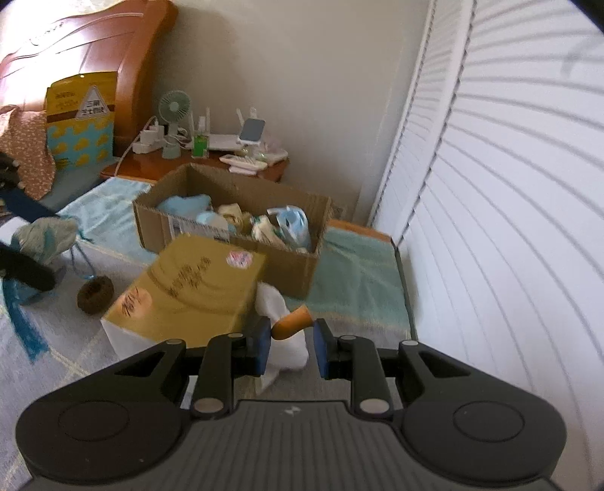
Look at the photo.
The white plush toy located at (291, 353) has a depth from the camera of 9 inches.
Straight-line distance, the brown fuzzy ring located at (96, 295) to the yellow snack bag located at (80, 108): 30 inches.
